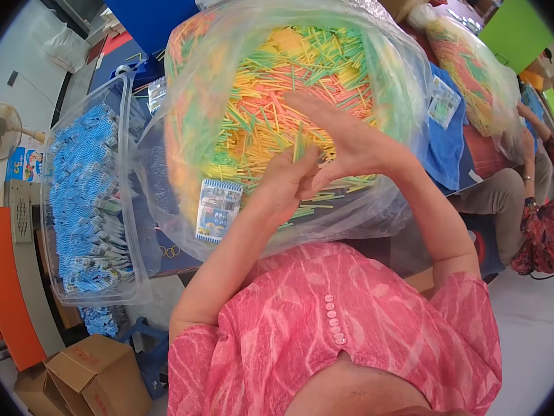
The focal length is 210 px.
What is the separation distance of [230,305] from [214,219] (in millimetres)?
151

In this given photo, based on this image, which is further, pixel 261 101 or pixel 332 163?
pixel 261 101

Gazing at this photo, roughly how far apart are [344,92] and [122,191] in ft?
1.464

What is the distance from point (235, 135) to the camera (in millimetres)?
371

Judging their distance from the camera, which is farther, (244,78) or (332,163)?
(244,78)

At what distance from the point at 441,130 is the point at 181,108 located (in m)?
0.629

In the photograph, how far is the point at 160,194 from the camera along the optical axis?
1.081ft

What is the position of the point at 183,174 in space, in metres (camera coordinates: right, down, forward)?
(-0.166, -0.060, 0.352)

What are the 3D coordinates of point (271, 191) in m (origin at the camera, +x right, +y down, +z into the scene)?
(-0.007, -0.020, 0.266)

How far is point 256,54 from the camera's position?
0.322 m

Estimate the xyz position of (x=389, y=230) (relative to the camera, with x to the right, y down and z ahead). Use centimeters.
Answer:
(22.5, 4.5, 38.6)

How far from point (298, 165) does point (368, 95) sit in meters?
0.264

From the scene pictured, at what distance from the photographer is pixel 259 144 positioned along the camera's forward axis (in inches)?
15.02

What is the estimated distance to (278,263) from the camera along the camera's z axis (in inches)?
13.21

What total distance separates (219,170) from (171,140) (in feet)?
0.366

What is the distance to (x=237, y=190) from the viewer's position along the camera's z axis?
35.7 centimetres

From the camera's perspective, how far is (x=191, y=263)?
0.392 metres

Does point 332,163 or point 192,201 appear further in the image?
point 192,201

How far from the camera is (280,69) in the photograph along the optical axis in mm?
356

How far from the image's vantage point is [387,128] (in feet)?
1.122

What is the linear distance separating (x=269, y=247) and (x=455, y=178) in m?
0.496
